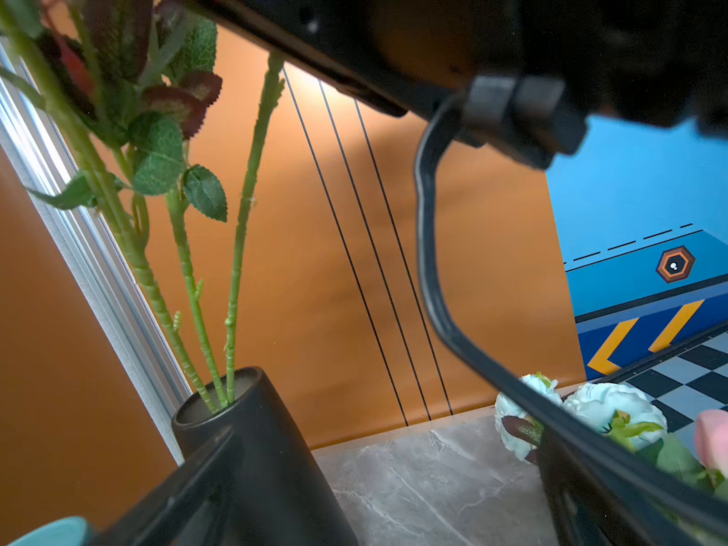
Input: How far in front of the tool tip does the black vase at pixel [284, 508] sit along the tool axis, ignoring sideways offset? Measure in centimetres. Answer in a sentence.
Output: Projected onto the approach axis, the distance from the fingertips to the black vase at pixel [284, 508] comes to 6.0 centimetres.
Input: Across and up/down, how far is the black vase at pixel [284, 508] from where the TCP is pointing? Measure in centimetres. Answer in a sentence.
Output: To point right at the black vase at pixel [284, 508], I need to shift 7.7 centimetres left and 15.4 centimetres down.
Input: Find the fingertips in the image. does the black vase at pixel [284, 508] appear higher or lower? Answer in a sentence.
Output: In the image, the black vase at pixel [284, 508] appears lower than the fingertips.
